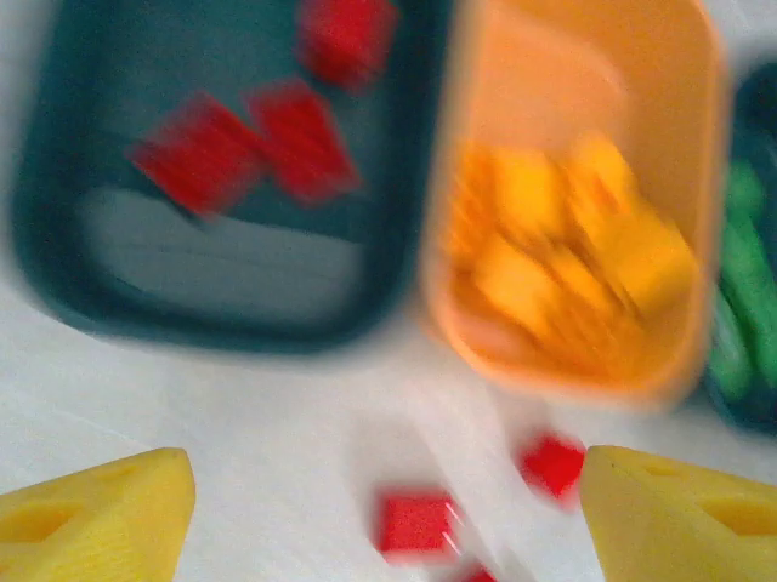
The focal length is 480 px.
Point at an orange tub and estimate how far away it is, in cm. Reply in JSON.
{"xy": [546, 72], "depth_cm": 31.1}
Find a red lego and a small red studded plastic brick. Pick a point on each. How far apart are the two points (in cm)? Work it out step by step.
Red lego: pixel (346, 35), depth ≈ 23.7 cm
Small red studded plastic brick: pixel (417, 521), depth ≈ 25.2 cm
Offset across the image ≈ 25.3 cm
Depth offset = 25.2 - 23.7 = 1.5 cm
Distance = √(offset across the image² + depth offset²) = √(25.3² + 1.5²) = 25.3 cm
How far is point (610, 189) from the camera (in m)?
0.280
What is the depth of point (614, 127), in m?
0.324
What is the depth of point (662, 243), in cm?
25.9
